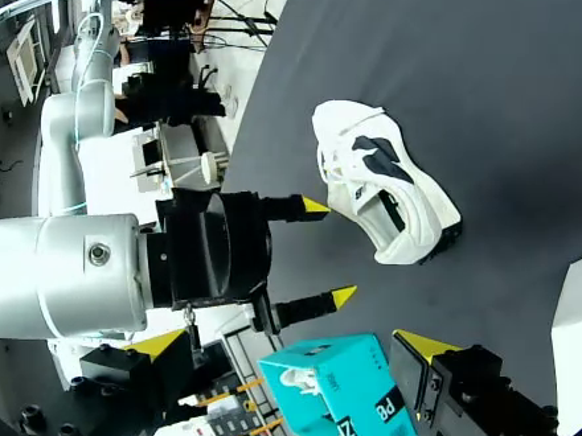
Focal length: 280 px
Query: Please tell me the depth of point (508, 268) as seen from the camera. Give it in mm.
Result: 260 millimeters.
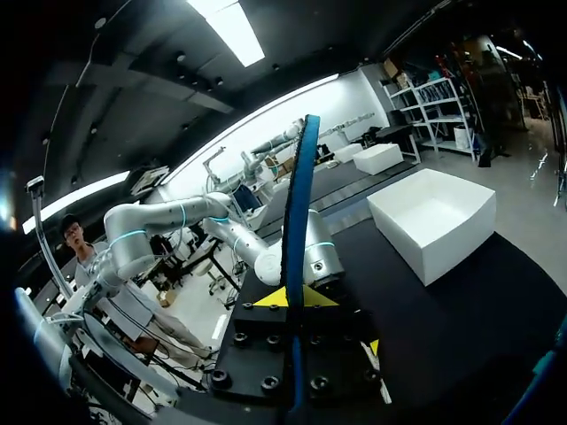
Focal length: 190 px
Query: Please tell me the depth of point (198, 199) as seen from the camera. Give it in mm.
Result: 582 millimeters.
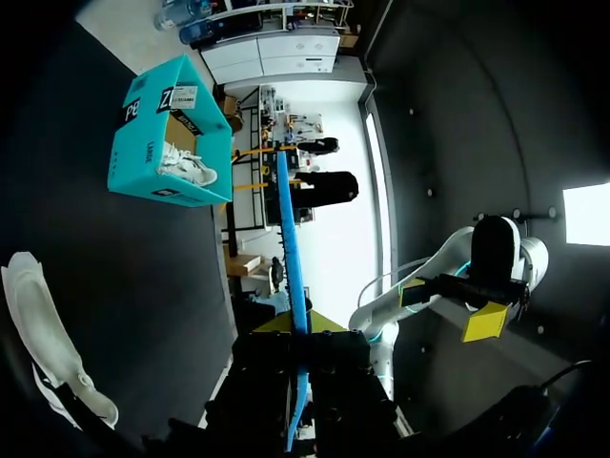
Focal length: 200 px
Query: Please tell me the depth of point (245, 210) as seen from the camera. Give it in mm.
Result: 3201 millimeters.
